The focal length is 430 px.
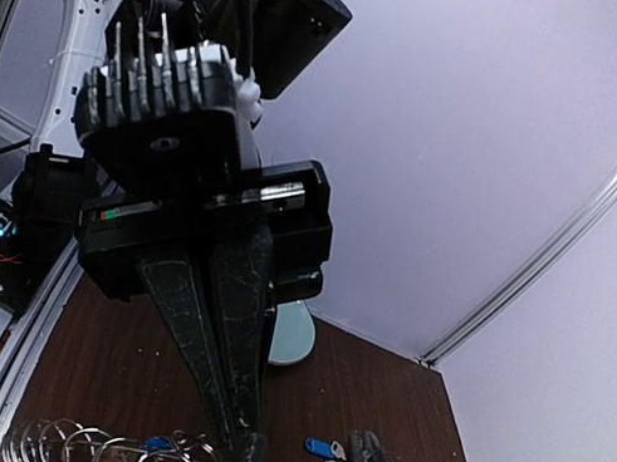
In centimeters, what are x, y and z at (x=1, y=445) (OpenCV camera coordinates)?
(-27.0, 19.2, 27.6)

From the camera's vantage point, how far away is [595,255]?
0.67m

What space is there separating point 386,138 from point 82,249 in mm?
550

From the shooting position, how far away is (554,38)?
0.54 meters

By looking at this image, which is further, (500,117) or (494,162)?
(494,162)

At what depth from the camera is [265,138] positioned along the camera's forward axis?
0.62 meters

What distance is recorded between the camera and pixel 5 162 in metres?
0.50

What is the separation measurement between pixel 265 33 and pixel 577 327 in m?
0.72

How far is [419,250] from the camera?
74.5cm

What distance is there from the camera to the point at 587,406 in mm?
543

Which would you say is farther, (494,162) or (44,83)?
(494,162)

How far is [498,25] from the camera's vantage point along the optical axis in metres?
0.53

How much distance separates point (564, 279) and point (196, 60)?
0.82 m

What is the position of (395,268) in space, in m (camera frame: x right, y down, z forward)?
(0.158, 0.067, 0.764)

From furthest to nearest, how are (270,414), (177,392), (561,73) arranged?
(561,73)
(270,414)
(177,392)

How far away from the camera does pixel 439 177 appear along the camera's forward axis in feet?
2.19

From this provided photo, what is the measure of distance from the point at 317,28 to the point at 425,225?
58.4 centimetres

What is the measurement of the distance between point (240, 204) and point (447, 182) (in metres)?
0.59

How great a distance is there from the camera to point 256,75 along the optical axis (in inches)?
7.45

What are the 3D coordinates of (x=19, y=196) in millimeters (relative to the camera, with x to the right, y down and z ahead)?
(-289, -33, 358)

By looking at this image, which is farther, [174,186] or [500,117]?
[500,117]

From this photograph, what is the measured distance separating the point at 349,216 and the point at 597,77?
19.51 inches

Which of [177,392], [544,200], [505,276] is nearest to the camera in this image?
[177,392]
